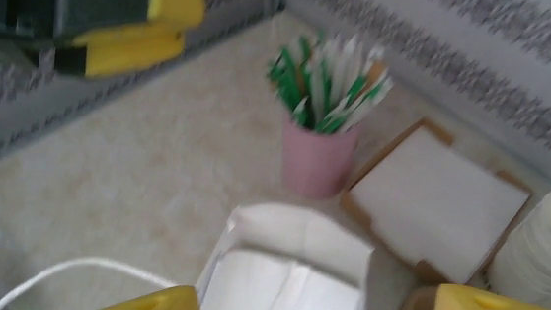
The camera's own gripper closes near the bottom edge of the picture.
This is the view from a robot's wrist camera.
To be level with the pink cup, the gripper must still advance four hundred millimetres.
